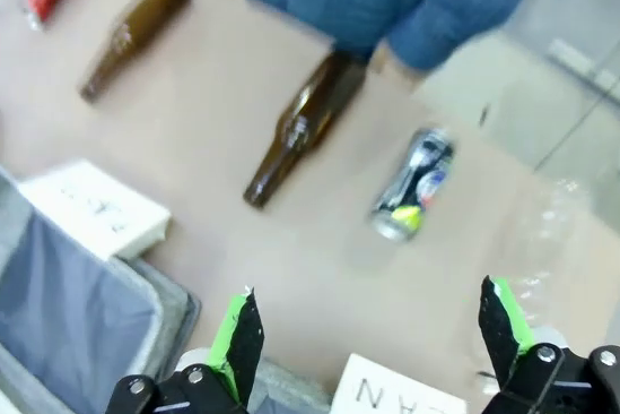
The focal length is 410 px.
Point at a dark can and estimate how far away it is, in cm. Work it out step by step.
Pixel: (412, 186)
Edges: (386, 236), (442, 130)
Size in the image = sqrt((442 - 386)^2 + (236 - 130)^2) = 120 px
Real size ≈ 12.8 cm
Distance from the camera = focal length * real size / size in the image = 410 * 12.8 / 120 = 43.7 cm
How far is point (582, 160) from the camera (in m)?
1.560
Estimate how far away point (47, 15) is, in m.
0.442
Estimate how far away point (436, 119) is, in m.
0.488
